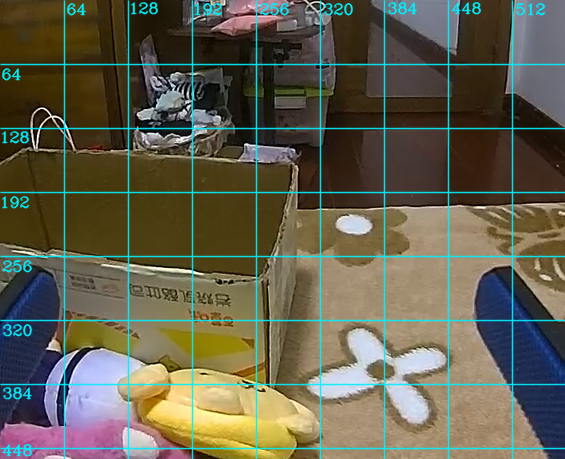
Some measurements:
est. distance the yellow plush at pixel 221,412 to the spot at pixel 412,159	160 centimetres.
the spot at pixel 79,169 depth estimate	39 centimetres.
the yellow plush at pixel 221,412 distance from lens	23 centimetres.
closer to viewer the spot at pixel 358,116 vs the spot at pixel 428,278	The spot at pixel 428,278.
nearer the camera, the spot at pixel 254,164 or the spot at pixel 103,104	The spot at pixel 254,164.
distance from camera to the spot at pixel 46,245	44 centimetres.
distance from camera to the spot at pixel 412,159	172 centimetres.
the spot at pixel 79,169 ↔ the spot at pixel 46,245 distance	10 centimetres.
